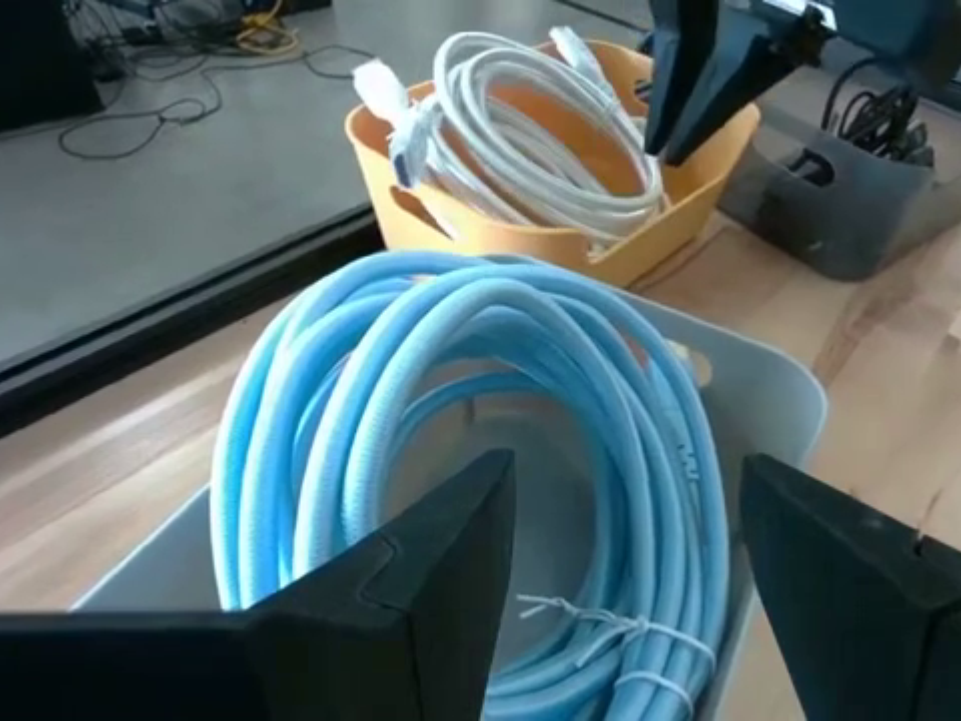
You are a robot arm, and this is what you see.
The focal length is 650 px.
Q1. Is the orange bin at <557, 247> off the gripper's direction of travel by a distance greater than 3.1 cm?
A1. no

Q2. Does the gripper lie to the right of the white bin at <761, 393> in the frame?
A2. no

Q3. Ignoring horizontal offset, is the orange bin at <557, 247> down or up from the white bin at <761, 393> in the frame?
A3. up

